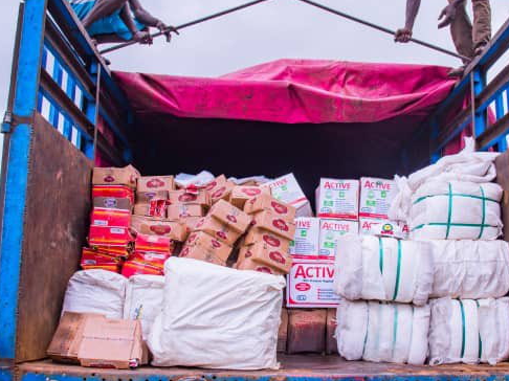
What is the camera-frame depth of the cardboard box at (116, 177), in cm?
361.9
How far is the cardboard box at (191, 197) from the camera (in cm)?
396.9
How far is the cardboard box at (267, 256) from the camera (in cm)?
340.6
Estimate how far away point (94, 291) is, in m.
3.072
